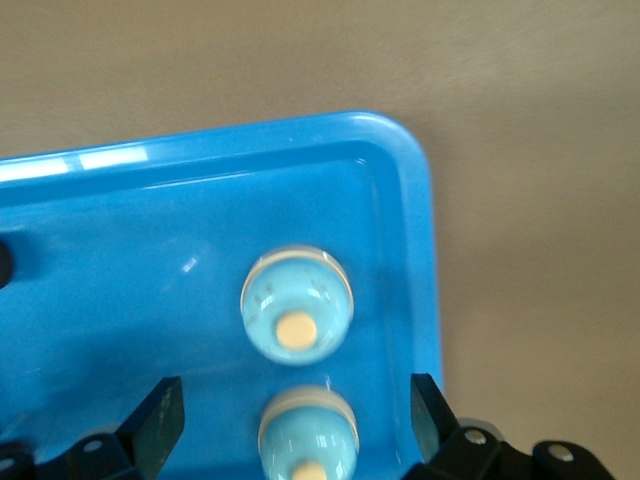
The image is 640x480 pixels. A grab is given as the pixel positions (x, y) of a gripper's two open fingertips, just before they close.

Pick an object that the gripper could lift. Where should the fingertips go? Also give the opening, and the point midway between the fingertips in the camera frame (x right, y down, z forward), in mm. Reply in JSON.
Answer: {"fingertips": [[222, 289], [370, 304]], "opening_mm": 85, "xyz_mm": [-14, 32, 221]}

